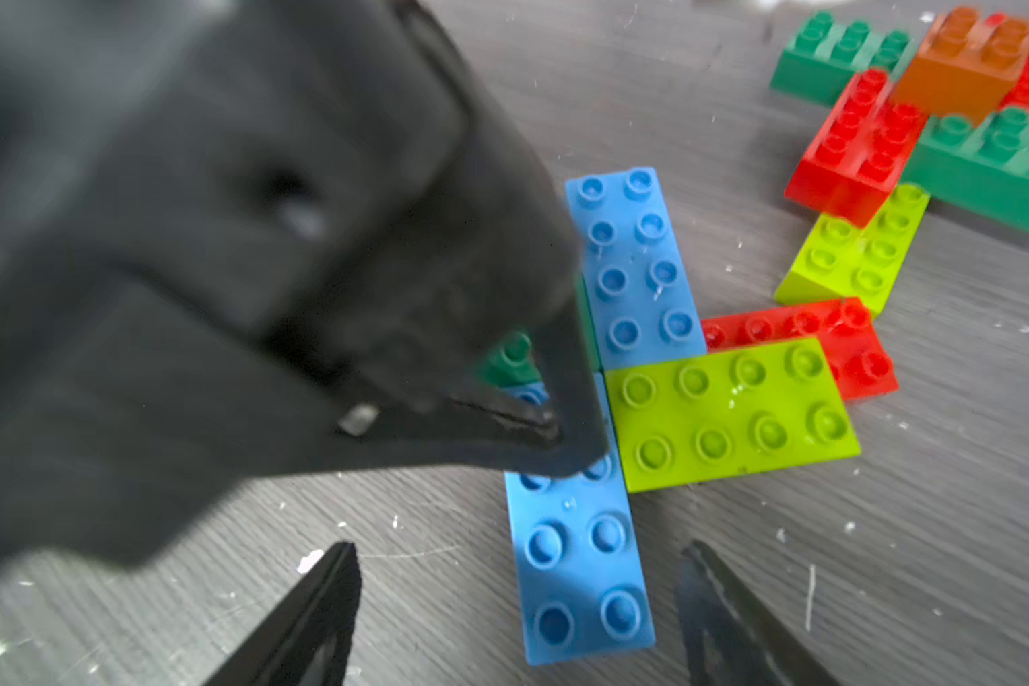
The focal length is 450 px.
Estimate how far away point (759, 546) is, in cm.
14.0
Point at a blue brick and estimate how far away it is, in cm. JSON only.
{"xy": [632, 268], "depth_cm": 14.7}
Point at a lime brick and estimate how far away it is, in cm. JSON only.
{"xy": [848, 262], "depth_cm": 17.0}
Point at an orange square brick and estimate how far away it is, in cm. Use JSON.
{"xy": [964, 69], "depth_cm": 16.6}
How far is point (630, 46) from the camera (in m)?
0.290
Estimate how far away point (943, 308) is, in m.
0.175
